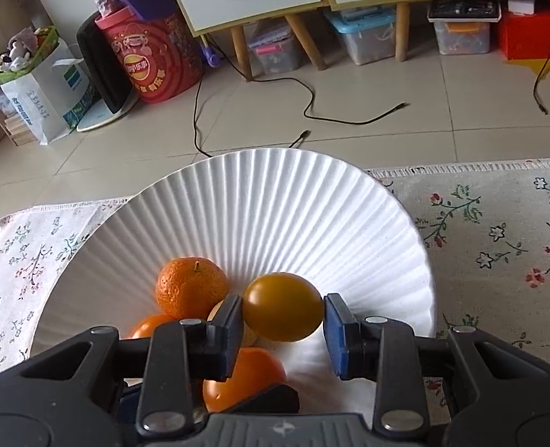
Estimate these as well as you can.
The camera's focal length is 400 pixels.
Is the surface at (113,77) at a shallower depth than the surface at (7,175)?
Yes.
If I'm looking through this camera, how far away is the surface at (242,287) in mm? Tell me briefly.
The depth is 214 mm.
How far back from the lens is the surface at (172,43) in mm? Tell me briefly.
I'd estimate 1141 mm.
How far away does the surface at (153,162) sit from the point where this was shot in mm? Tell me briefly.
The surface at (153,162) sits about 1024 mm away.
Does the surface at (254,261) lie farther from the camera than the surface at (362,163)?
No.
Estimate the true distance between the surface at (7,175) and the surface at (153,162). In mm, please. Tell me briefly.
It's about 864 mm.
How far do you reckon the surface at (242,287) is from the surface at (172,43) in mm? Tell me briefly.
The distance is about 1141 mm.
